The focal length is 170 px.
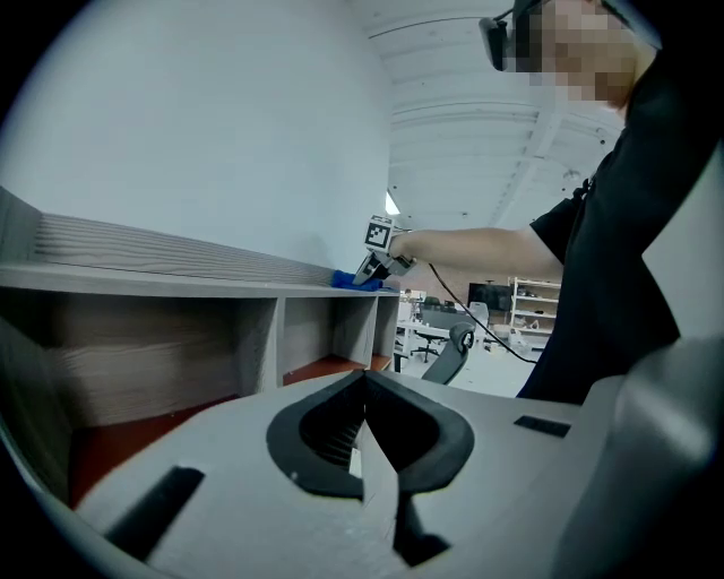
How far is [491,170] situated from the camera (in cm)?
164.4

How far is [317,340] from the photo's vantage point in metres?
0.455

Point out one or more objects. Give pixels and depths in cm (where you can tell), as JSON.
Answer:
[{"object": "shelf", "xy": [170, 278]}, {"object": "cloth", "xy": [343, 279], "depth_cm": 48.2}]

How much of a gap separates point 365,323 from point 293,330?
0.197 m

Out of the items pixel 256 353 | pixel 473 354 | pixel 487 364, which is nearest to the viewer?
pixel 256 353

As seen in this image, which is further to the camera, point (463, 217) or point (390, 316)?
point (463, 217)

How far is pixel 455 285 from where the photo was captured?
4983 millimetres

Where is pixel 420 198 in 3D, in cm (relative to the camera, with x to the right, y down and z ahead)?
(103.3, -157.3, 273.9)

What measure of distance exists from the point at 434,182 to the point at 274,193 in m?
2.696

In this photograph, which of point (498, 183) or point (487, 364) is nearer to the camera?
point (498, 183)

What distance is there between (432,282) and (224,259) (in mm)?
5736

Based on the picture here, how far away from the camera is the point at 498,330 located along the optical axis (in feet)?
12.546

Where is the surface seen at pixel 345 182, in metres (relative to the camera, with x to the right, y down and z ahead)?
(-0.053, -0.344, 0.509)

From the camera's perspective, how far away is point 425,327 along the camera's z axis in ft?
8.220

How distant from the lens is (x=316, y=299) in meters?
0.436

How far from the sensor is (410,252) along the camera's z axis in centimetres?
41.9

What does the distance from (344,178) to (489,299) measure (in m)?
5.117

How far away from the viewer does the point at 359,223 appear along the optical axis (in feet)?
2.027
